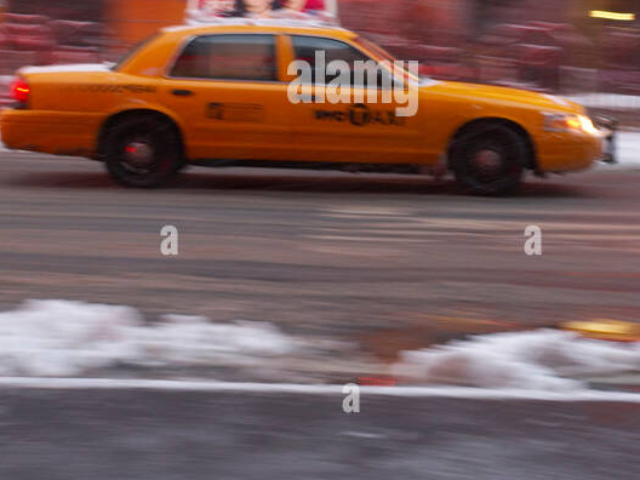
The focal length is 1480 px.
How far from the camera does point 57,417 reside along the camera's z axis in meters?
5.98

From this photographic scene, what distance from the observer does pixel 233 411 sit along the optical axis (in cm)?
607

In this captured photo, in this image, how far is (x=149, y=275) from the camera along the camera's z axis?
9.12m

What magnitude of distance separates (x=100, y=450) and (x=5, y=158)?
10193 mm

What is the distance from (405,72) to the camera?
12.6 meters

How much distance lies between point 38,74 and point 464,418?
25.5 ft

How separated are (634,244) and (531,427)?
498 cm

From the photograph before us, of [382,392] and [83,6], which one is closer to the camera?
[382,392]

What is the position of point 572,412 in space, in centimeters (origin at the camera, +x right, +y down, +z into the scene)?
(104, 71, 611)

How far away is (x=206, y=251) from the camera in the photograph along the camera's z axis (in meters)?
9.98

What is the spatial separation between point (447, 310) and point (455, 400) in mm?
2035

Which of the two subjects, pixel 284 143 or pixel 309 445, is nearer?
pixel 309 445

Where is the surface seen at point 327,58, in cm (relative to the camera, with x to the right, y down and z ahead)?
(7, -154, 1254)

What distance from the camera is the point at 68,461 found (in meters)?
5.49

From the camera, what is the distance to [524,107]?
12.5 metres

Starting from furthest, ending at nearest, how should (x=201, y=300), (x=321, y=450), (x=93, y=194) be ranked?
1. (x=93, y=194)
2. (x=201, y=300)
3. (x=321, y=450)

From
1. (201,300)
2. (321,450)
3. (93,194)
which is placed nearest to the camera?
(321,450)

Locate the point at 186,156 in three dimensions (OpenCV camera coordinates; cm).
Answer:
(-115, -72, 1273)

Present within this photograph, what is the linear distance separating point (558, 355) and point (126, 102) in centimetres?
635

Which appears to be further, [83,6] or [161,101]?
[83,6]

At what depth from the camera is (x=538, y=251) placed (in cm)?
1020

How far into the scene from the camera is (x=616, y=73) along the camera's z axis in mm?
19531

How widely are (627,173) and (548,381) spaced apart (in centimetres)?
854
